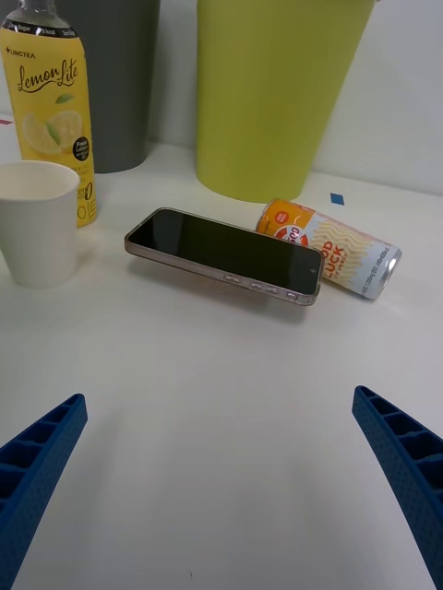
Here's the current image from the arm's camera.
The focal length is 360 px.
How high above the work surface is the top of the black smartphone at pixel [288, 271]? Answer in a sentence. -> The top of the black smartphone at pixel [288, 271] is 4 cm above the work surface.
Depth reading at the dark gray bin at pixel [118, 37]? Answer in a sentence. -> From the lens, the dark gray bin at pixel [118, 37] is about 39 cm away.
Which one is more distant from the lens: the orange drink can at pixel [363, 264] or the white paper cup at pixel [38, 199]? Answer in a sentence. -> Of the orange drink can at pixel [363, 264] and the white paper cup at pixel [38, 199], the more remote from the camera is the orange drink can.
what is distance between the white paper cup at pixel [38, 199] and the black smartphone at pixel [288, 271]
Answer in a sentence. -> The black smartphone at pixel [288, 271] lies at a distance from the white paper cup at pixel [38, 199] of about 19 cm.
